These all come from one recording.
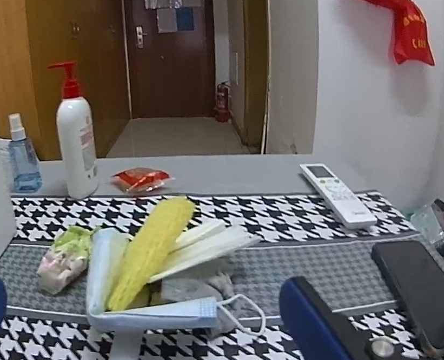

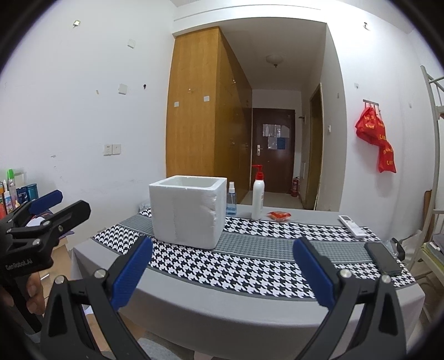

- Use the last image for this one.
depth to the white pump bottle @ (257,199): 0.59 m
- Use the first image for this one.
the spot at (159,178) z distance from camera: 0.48 m
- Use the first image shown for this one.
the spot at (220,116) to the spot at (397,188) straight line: 2.53 m
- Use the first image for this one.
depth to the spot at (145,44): 3.57 m
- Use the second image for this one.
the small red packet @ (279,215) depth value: 0.60 m
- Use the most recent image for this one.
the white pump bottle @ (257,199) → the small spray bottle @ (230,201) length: 0.11 m
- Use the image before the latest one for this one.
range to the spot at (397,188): 1.57 m
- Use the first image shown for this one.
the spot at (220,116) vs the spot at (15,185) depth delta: 3.34 m
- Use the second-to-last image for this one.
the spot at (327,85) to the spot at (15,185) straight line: 1.25 m
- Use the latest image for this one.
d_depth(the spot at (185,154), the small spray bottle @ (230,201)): 1.12 m
